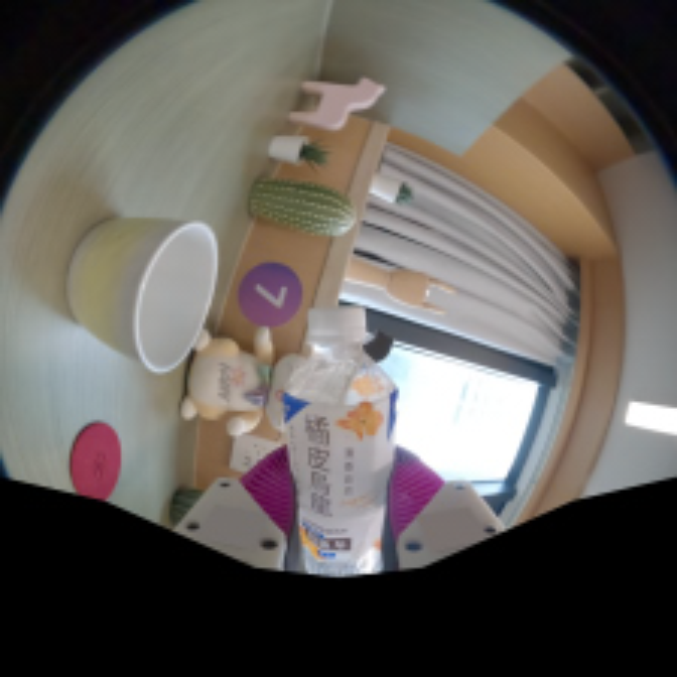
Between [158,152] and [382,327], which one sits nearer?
[158,152]

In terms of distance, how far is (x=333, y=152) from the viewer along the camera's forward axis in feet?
1.558

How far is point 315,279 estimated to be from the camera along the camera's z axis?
1.559ft

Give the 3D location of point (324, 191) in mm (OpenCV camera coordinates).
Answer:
(-23, -235, 382)

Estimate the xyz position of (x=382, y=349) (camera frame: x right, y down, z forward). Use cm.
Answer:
(9.2, 2.5, 56.4)

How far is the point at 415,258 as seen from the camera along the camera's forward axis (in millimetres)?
792

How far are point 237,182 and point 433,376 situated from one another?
3.649 ft

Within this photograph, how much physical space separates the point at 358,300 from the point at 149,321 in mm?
727

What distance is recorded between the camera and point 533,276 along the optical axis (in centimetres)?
89.3

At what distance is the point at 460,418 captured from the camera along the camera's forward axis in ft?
3.986

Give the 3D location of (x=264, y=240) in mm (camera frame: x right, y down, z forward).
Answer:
(-140, -182, 458)

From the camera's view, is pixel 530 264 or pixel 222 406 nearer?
pixel 222 406

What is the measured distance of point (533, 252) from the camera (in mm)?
881

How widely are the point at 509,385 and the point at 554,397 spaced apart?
0.392 meters

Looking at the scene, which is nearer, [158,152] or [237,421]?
[158,152]

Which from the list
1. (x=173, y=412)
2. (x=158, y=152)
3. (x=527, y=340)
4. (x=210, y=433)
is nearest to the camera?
(x=158, y=152)

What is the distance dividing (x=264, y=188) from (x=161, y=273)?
0.981ft

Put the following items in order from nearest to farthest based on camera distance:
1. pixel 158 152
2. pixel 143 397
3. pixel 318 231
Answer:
pixel 158 152, pixel 143 397, pixel 318 231

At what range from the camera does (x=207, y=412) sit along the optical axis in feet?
1.171

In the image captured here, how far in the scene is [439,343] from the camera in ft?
3.423

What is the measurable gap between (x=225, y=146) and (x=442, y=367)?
1186 millimetres

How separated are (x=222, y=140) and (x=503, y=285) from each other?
39.70 inches

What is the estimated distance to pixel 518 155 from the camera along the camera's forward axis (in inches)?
22.88
